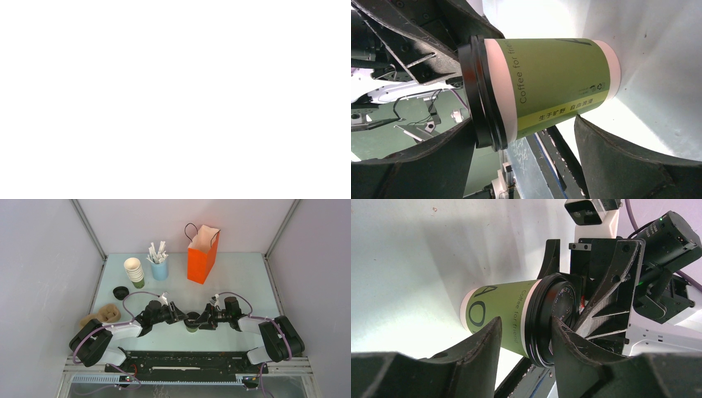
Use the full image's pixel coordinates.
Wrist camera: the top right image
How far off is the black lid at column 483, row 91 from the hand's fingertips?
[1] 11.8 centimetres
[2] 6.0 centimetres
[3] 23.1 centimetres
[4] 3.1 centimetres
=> [2]
